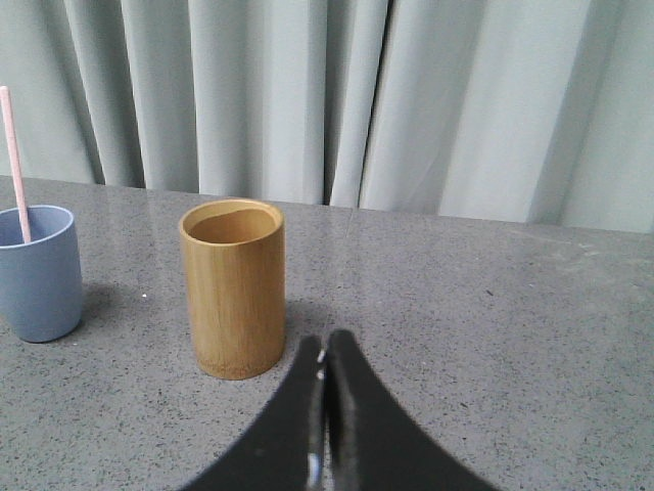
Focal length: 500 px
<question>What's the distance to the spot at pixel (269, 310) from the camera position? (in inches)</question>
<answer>15.6</answer>
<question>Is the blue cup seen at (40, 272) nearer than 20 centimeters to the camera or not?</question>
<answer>Nope</answer>
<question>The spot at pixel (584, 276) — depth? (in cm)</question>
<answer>58.1</answer>
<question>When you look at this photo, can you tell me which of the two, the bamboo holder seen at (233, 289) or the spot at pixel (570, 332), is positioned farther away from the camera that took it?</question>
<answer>spot at pixel (570, 332)</answer>
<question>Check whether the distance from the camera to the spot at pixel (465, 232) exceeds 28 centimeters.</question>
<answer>Yep</answer>
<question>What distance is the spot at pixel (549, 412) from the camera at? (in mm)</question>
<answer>397</answer>
